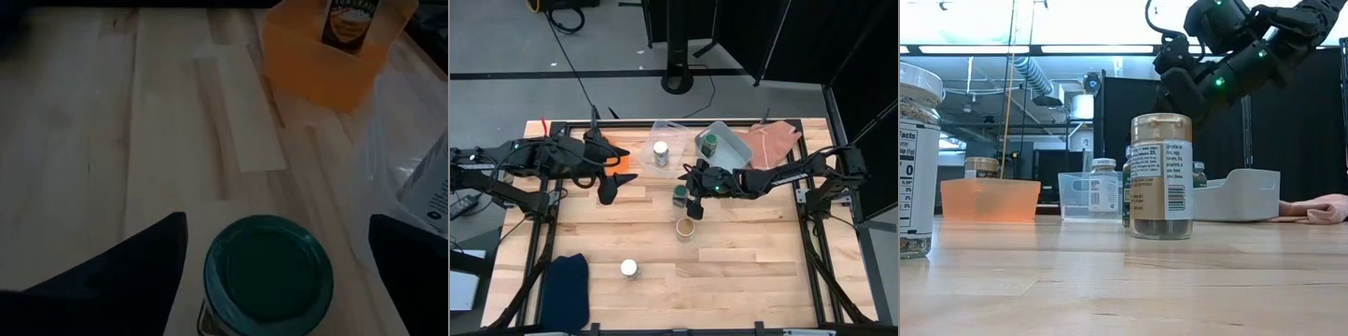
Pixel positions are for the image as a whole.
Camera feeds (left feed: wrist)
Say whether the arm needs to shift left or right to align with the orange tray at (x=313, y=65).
right
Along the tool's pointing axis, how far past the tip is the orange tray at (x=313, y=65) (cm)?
about 23.1 cm
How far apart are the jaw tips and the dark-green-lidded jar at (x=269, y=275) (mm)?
about 18 mm
